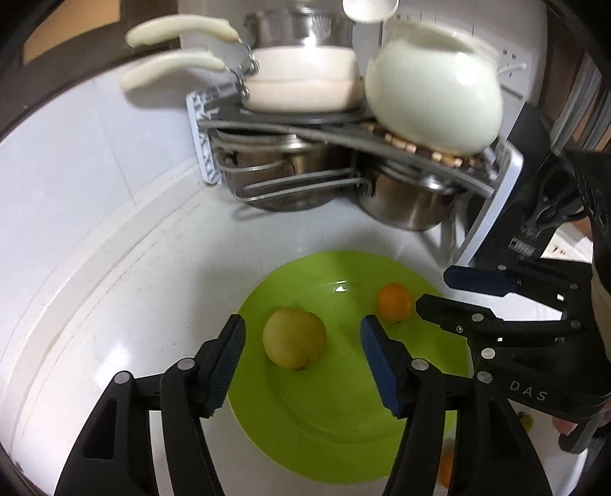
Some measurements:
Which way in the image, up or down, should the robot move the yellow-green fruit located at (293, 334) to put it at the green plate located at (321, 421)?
down

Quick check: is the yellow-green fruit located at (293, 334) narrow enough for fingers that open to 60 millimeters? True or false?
true

